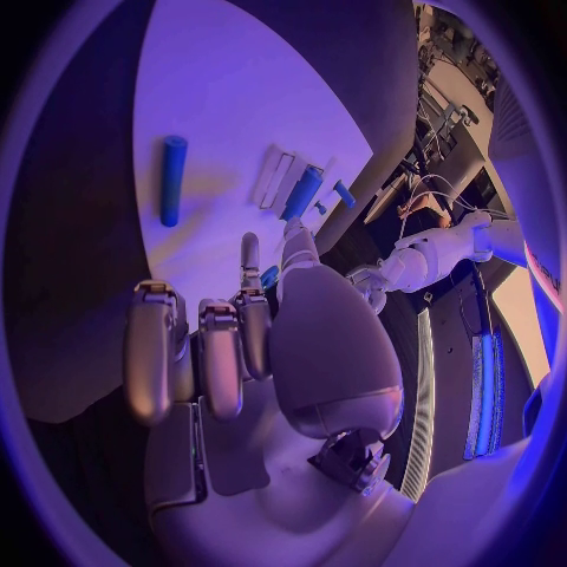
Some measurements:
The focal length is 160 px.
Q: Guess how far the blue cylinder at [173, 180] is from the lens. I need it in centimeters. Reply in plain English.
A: The range from the camera to the blue cylinder at [173, 180] is 7.5 cm.
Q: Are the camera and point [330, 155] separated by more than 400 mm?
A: no
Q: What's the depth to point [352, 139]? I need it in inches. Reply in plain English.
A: In this image, the depth of point [352, 139] is roughly 7.3 in.
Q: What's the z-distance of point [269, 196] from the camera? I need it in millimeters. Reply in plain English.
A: The distance from the camera to point [269, 196] is 155 mm.
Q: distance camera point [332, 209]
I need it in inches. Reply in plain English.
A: Along the camera's viewing axis, point [332, 209] is 13.9 in out.
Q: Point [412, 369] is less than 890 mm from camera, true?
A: no
